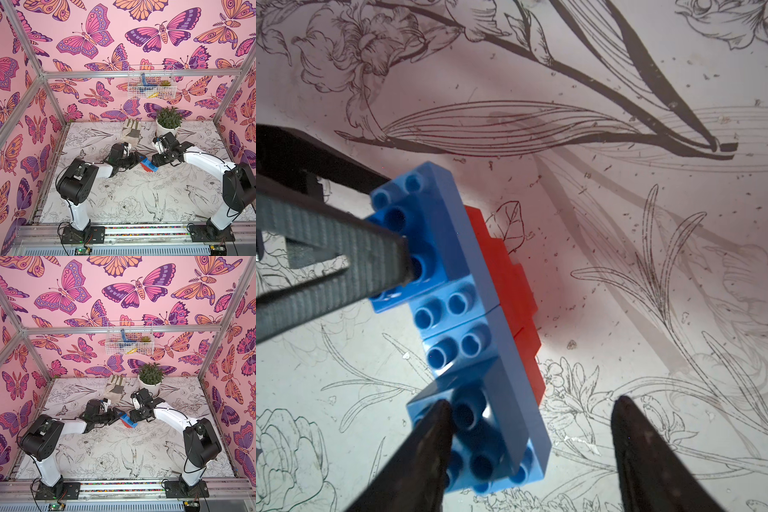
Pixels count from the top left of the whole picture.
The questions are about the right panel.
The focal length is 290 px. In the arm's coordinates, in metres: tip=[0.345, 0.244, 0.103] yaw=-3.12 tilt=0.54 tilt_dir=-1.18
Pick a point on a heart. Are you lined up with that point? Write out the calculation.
Heart: at (466, 310)
Spot straight below the gripper: (564, 339)
Gap right in the image ≈ -0.027 m
Gap up in the image ≈ 0.030 m
Image right, in the arm's axes = (cos(yaw), sin(yaw)) = (cos(-3.12), sin(-3.12)) = (-1.000, -0.022)
Image up, in the arm's axes = (-sin(yaw), cos(yaw)) = (0.022, -1.000)
Move = gap right · image right + gap up · image up = -0.027 · (-1.000, -0.022) + 0.030 · (0.022, -1.000) = (0.028, -0.029) m
Target = tip + move = (0.345, 0.244) + (0.028, -0.029) = (0.373, 0.215) m
Distance to move = √(0.028² + (-0.029)²) = 0.040 m
Lined up (within 0.02 m)? 0.040 ≥ 0.02, so no
